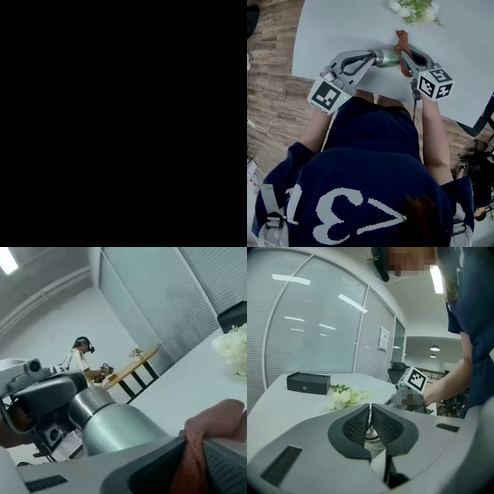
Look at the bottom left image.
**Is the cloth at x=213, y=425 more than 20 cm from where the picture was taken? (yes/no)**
No.

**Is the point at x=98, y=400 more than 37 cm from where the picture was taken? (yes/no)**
No.

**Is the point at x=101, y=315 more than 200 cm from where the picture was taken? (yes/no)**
Yes.

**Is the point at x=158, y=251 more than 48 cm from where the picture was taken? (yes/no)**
Yes.

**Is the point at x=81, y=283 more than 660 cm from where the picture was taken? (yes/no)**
No.

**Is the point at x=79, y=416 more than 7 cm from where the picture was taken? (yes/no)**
Yes.

